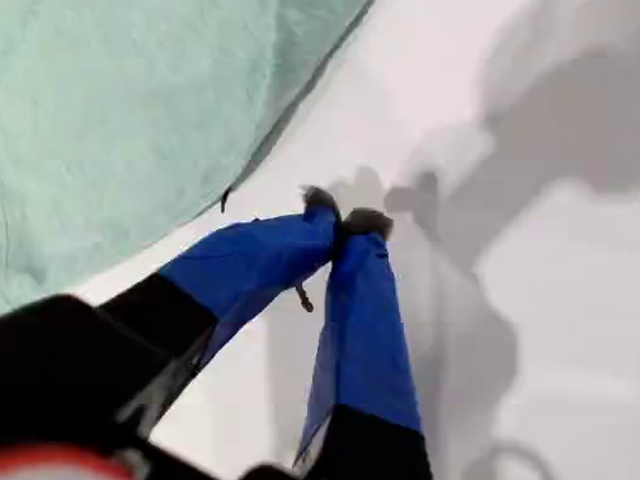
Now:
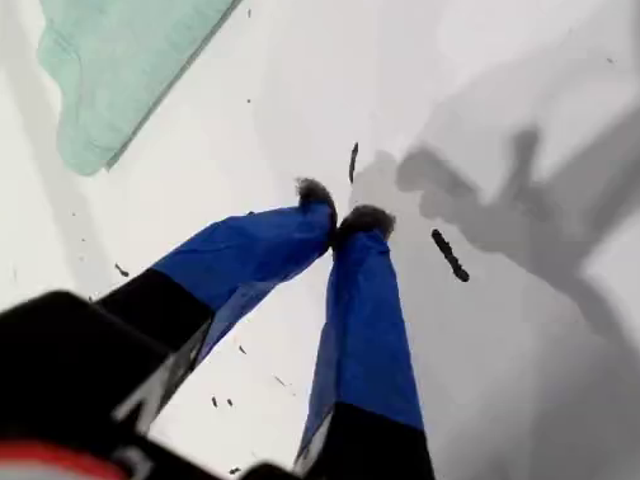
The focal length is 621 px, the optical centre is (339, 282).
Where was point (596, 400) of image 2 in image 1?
[419, 402]
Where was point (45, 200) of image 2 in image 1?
out of view
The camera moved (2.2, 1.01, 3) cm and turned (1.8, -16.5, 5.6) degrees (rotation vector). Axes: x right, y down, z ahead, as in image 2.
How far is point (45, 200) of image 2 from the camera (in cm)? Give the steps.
Same point in image 1: out of view, so can't triangulate
Depth by eye ≈ 33.9 cm
